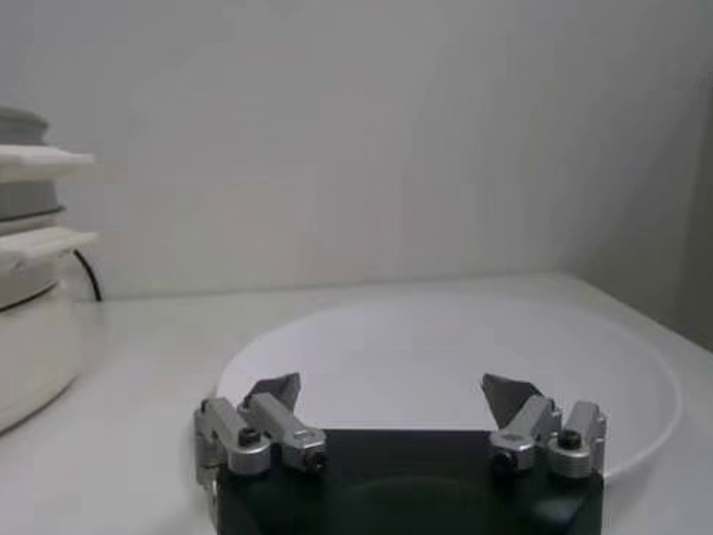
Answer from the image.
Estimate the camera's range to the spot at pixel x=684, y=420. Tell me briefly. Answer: Somewhere near 0.299 metres.
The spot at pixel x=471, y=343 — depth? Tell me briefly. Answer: Approximately 0.416 metres.
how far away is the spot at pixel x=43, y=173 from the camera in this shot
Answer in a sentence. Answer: The depth is 0.330 metres.
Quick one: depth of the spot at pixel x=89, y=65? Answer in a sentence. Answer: The camera is 0.627 metres from the spot at pixel x=89, y=65.
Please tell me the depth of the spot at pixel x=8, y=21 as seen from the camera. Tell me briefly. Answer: 0.612 metres from the camera.
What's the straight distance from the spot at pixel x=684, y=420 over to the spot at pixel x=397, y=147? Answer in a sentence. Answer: I get 0.458 metres.
